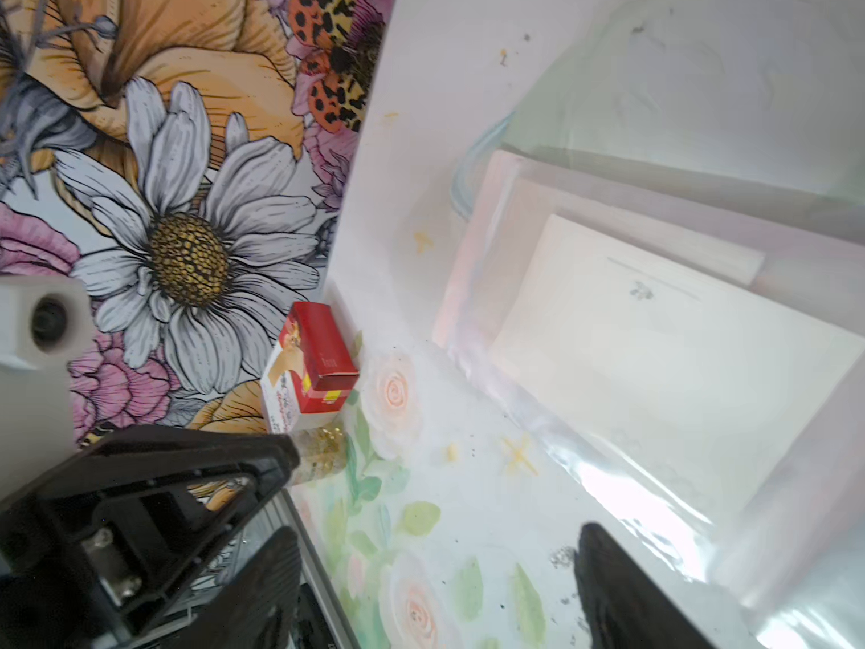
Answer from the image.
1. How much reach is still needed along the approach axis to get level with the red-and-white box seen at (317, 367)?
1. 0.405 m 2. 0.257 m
2.
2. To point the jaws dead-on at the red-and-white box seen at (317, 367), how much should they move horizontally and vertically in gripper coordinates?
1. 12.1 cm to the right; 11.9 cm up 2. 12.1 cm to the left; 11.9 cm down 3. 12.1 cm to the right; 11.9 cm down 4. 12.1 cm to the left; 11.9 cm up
2.
